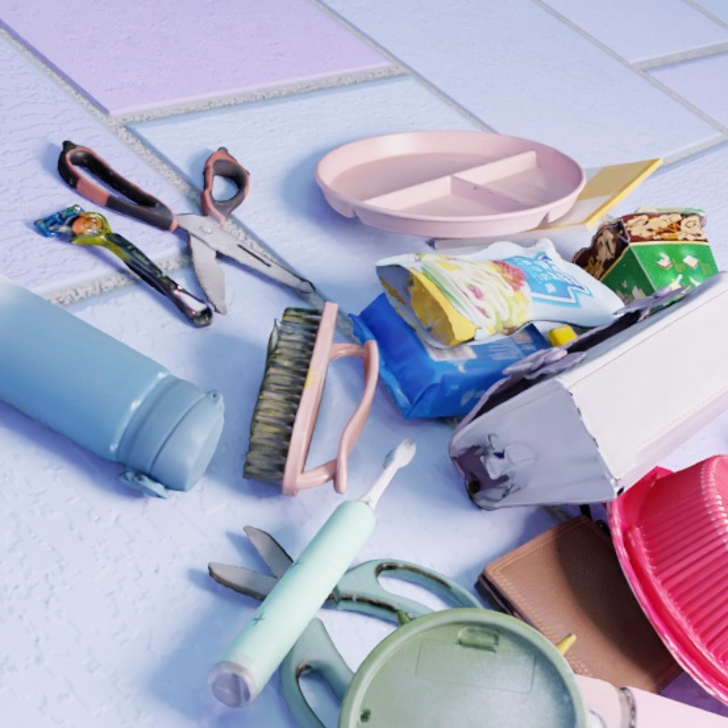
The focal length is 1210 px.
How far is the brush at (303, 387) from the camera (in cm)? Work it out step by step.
Edge pixels: (334, 302), (291, 496)
True span across the line of sight ≈ 12.5 cm
Span in pixels = √((334 − 291)² + (496 − 302)²) = 199 px
Distance = focal length × true span / span in pixels = 1210 × 12.5 / 199 = 76.0 cm
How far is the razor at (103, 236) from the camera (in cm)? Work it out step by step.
Edge pixels: (41, 217), (213, 319)
True span across the line of sight ≈ 13.7 cm
Span in pixels = √((213 − 41)² + (319 − 217)²) = 200 px
Distance = focal length × true span / span in pixels = 1210 × 13.7 / 200 = 82.9 cm
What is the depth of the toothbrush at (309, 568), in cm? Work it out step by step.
Edge pixels: (412, 441), (220, 703)
True span across the line of sight ≈ 18.1 cm
Span in pixels = √((412 − 220)² + (703 − 441)²) = 325 px
Distance = focal length × true span / span in pixels = 1210 × 18.1 / 325 = 67.4 cm
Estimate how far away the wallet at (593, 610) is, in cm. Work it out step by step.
Edge pixels: (560, 522), (658, 693)
True span across the line of sight ≈ 12.1 cm
Span in pixels = √((658 − 560)² + (693 − 522)²) = 197 px
Distance = focal length × true span / span in pixels = 1210 × 12.1 / 197 = 74.3 cm
